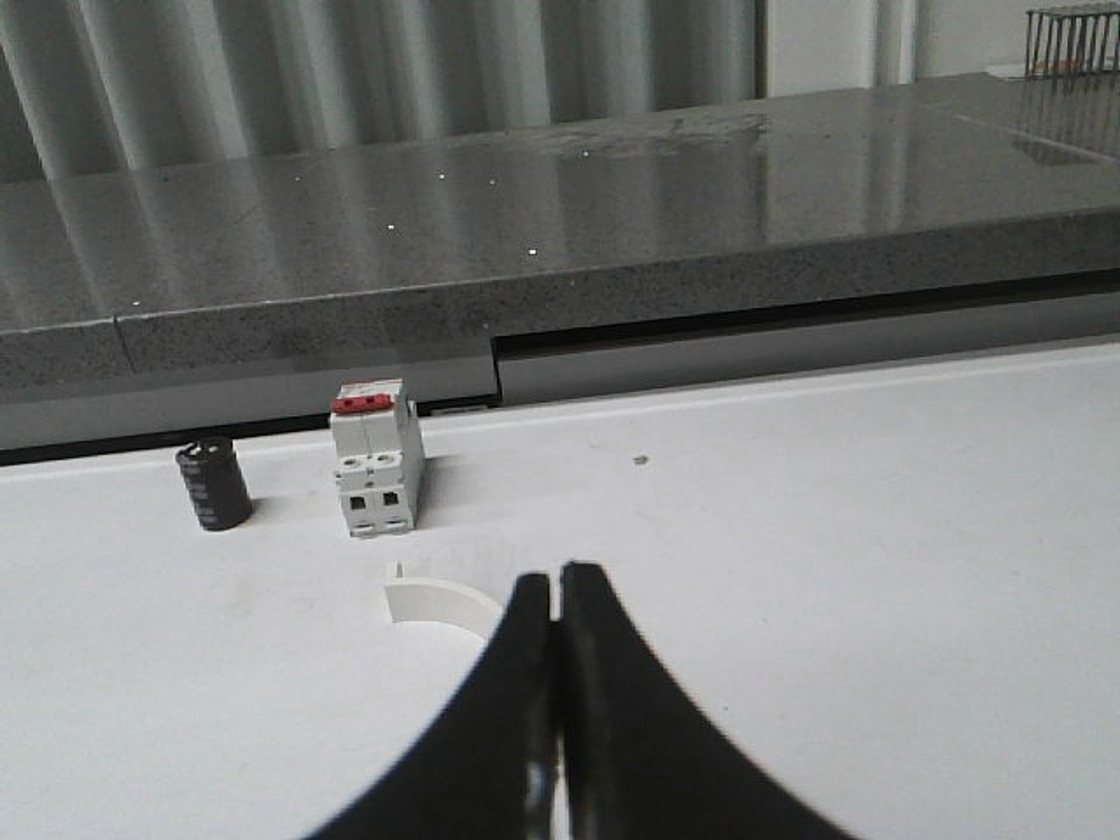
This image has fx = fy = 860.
(1) Give the depth of the black cylinder relative to the camera. In mm, please.
Solution: About 475mm.
(2) Measure the black cylinder for me, longest side. In mm, please.
Solution: I'd put the black cylinder at 53mm.
(3) Not the pixel distance, the real one: how far is the breaker at pixel <375, 424> from the black cylinder at pixel <207, 462>? In mm, please.
Solution: Just about 100mm.
